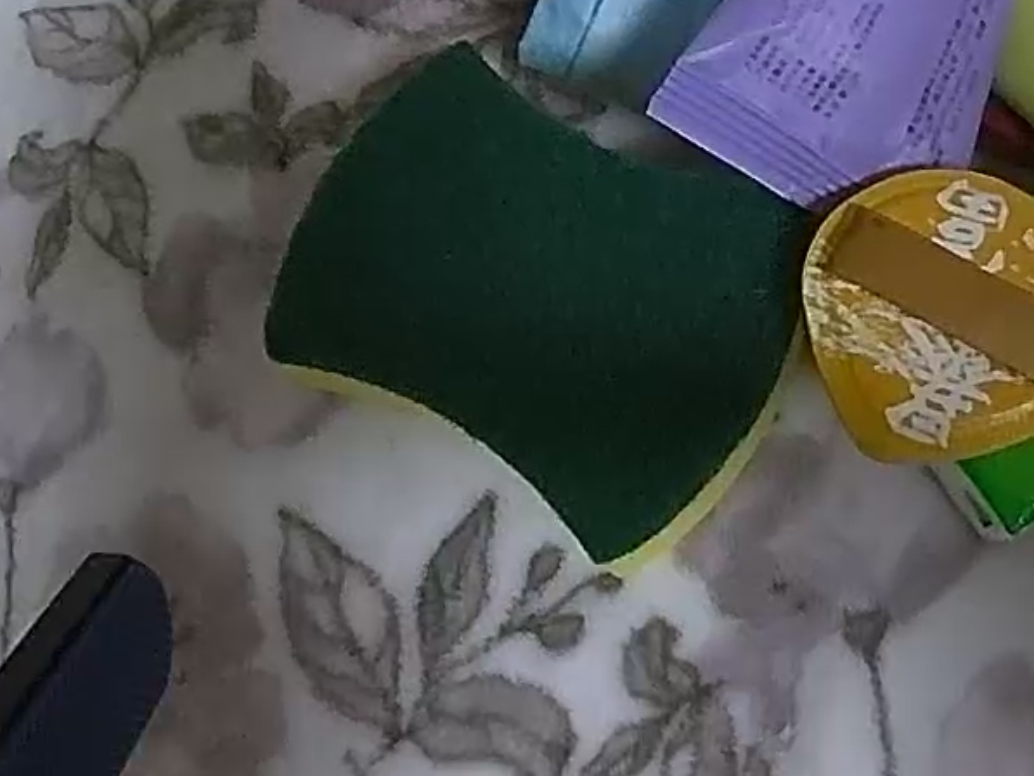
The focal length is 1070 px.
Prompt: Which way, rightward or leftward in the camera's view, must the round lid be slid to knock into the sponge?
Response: Leftward.

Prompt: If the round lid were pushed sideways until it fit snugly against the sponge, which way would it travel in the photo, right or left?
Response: Left.

